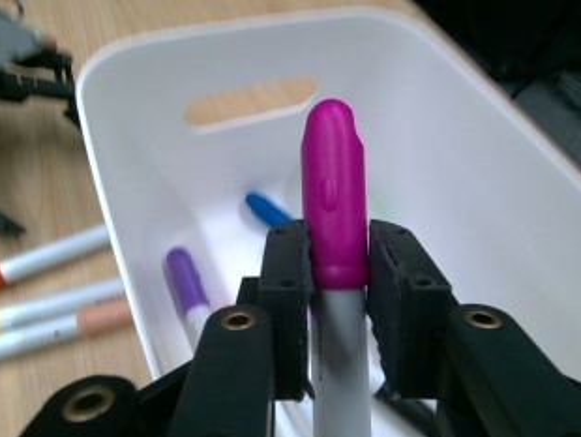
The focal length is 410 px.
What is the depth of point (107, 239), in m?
0.27
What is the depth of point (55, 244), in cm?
26.3
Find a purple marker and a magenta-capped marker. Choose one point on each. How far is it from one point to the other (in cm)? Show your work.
Purple marker: pixel (186, 287), depth ≈ 25.3 cm
Magenta-capped marker: pixel (332, 149), depth ≈ 11.3 cm
Offset in the image plane ≈ 10.0 cm
Depth offset = 25.3 - 11.3 = 14.0 cm
Total distance = sqrt(offset in the image plane^2 + depth offset^2) = sqrt(10.0^2 + 14.0^2) = 17.2 cm
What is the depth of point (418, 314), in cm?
7.6
